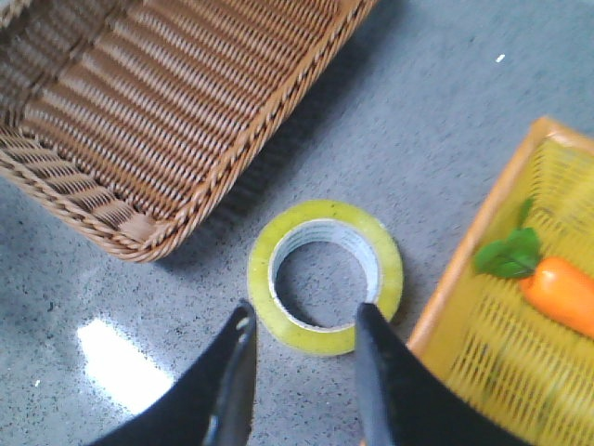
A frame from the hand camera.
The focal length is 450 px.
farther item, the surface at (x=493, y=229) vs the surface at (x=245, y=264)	surface at (x=245, y=264)
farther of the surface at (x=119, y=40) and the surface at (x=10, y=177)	surface at (x=119, y=40)
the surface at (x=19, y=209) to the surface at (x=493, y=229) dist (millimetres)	371
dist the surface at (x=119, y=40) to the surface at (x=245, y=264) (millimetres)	241
